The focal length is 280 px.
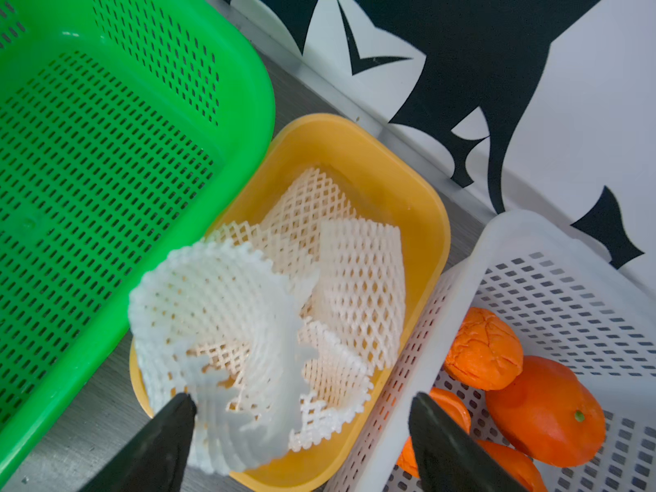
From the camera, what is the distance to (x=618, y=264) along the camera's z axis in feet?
1.088

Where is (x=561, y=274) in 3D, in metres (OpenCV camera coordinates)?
(0.179, 0.021, 0.228)

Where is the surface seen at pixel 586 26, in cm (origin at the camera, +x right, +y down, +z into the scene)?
(16.9, -13.4, 19.7)

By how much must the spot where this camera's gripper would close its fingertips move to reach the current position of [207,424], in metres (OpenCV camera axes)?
(-0.040, 0.013, 0.008)

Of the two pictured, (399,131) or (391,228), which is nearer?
(391,228)

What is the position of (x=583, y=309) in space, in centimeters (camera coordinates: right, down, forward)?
(20.8, 4.9, 24.4)

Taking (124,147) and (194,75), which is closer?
(194,75)

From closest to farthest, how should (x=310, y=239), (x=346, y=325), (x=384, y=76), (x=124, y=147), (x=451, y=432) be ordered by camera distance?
(x=451, y=432), (x=346, y=325), (x=310, y=239), (x=124, y=147), (x=384, y=76)

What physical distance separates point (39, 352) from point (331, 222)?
24.6 cm

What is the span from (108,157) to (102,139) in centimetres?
1.7

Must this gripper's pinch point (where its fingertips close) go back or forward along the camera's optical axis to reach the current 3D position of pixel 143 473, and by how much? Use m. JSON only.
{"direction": "back", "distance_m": 0.036}

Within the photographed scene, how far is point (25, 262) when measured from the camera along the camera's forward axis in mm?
202

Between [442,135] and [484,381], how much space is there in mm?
228

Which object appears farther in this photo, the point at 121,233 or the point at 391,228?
the point at 121,233

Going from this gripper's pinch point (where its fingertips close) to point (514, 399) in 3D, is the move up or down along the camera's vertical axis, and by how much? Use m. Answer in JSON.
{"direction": "down", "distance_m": 0.070}

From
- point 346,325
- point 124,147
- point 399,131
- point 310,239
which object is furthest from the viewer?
point 399,131

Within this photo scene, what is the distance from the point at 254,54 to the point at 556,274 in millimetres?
271

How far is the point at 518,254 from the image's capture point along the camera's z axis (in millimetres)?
231

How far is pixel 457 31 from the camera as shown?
0.232 m

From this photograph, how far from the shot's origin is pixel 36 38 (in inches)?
8.61

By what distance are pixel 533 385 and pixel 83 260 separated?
38.9 cm

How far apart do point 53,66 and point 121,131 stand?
7.9 centimetres

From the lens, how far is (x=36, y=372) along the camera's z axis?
19.5 cm

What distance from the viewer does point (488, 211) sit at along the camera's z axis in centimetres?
35.5

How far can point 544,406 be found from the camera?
0.232 meters

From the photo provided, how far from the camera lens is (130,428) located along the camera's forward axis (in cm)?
21.0

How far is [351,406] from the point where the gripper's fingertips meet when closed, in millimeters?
80
